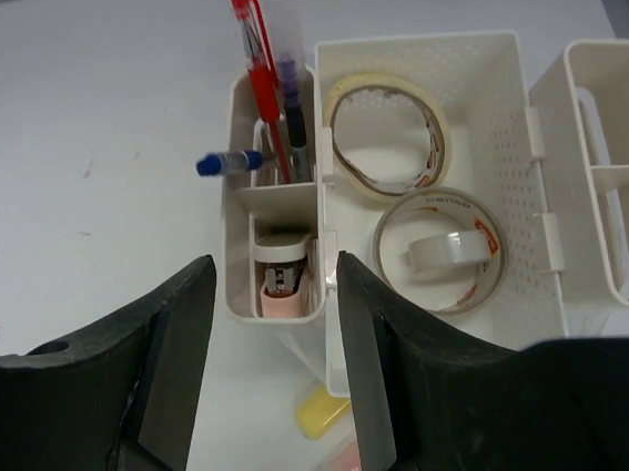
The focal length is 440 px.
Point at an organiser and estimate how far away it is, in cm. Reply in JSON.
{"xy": [566, 200], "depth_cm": 20.8}
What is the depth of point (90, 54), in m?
0.39
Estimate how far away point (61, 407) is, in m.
0.05
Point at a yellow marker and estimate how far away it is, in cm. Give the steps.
Position in the image: (322, 410)
Edge pixels: (309, 398), (334, 424)
Size in pixels = sqrt((334 - 309)**2 + (424 - 398)**2) = 36 px
True size ~ 2.3 cm
Distance = focal length * true size / size in pixels = 440 * 2.3 / 36 = 28.1 cm
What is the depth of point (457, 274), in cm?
31.0
